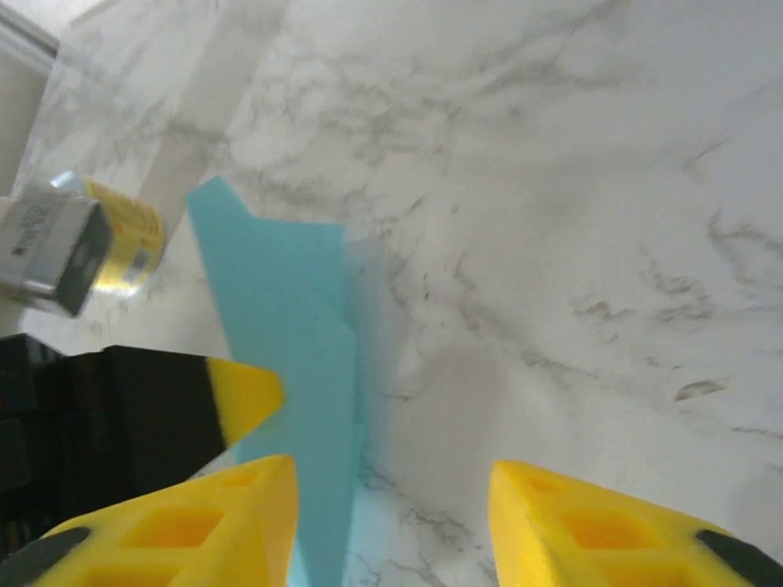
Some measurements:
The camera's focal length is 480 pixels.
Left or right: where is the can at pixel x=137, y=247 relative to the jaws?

left

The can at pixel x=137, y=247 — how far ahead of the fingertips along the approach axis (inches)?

about 10.1 in

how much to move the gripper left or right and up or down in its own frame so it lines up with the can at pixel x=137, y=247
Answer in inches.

left: 7.3 in, down: 1.6 in

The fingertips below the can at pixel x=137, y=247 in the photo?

yes

